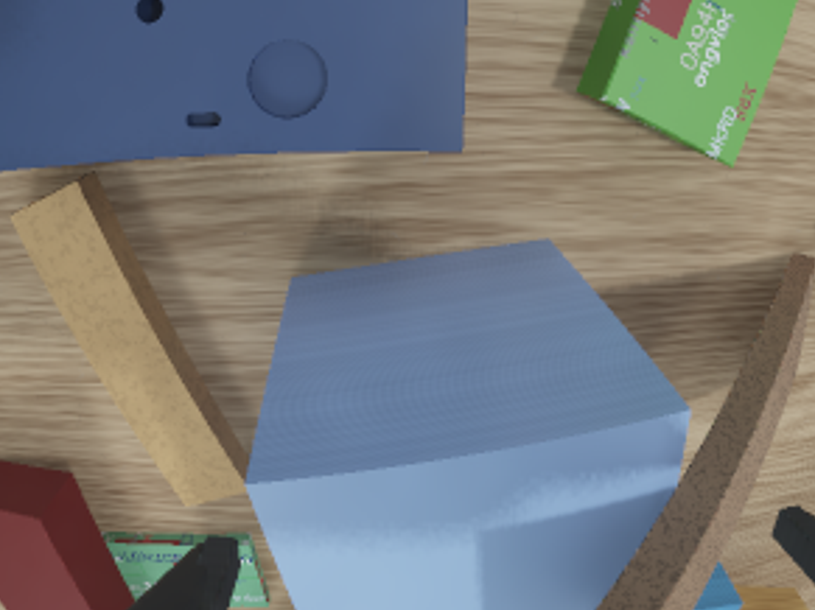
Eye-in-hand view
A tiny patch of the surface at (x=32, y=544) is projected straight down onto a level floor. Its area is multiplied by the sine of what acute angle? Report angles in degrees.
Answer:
82
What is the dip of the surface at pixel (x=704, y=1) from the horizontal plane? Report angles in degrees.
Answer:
0
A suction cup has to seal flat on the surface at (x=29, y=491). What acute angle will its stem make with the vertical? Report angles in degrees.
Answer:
90
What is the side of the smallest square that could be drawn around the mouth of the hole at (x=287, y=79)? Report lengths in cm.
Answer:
2.3
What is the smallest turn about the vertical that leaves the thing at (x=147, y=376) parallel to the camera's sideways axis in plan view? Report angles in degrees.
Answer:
72
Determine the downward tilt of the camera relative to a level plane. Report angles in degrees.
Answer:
64
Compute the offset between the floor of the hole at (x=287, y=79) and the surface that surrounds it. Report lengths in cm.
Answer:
0.4
